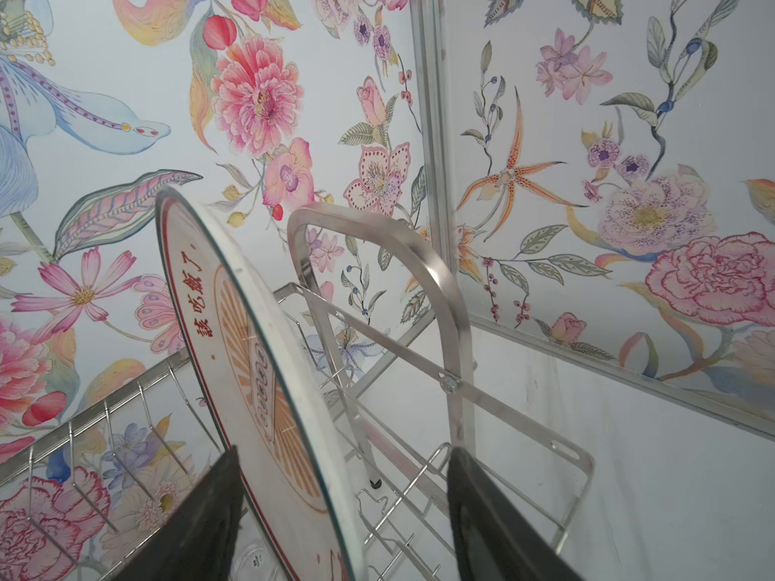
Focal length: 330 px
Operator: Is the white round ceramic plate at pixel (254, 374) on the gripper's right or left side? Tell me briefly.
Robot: Left for the white round ceramic plate at pixel (254, 374).
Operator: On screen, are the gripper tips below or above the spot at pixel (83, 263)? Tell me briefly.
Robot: The gripper tips appear below the spot at pixel (83, 263) in the frame.
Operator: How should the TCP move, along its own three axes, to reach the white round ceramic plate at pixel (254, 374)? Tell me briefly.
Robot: You'd move 1.9 inches left, 1.5 inches down and 3.3 inches forward.
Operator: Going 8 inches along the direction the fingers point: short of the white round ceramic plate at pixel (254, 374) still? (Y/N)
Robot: N
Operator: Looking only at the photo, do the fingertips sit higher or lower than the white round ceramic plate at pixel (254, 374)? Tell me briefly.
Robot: In the photo, the fingertips appear lower than the white round ceramic plate at pixel (254, 374).
